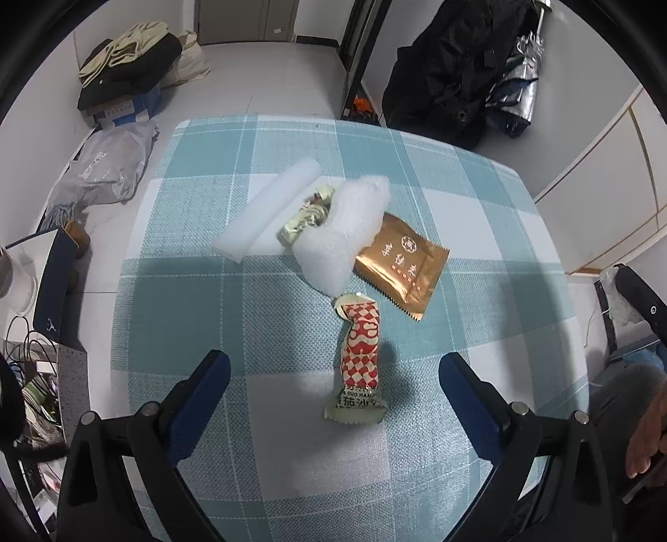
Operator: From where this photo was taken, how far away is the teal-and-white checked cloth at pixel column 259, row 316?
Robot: About 117 mm
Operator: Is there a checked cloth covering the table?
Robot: Yes, there is.
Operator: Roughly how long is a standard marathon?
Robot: About 42.2 kilometres
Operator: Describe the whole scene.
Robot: A table with a teal-and-white checked cloth holds several small wrapped items and a couple of white foam-like pieces, with two dark gripper fingers in the foreground. Around the table are a pale tiled floor, bags and other belongings, and a black bag near the wall. Part of a person's hand is visible at the right edge.
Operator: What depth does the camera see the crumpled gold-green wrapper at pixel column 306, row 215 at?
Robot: About 126 mm
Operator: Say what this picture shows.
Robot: A gripper reaches over a table with a checked cloth, on which lie a few wrapped snacks and two white foam-like pieces.
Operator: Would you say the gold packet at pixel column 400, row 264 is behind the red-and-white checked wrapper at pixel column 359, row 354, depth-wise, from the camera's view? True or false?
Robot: True
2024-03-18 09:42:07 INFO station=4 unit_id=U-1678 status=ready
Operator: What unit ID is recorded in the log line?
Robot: U-1678
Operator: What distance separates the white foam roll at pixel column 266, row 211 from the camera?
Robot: About 136 mm
